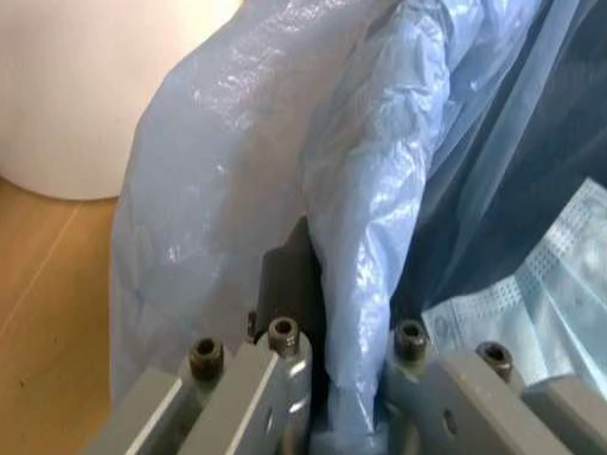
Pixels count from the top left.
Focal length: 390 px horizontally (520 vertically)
Need depth of point (236, 84) from the camera.
a. 31 cm
b. 17 cm
c. 9 cm
b. 17 cm
Need depth of point (429, 32) from the camera.
a. 11 cm
b. 50 cm
c. 24 cm
a. 11 cm
Need depth of point (88, 376) from the camera.
a. 160 cm
b. 35 cm
c. 74 cm
b. 35 cm
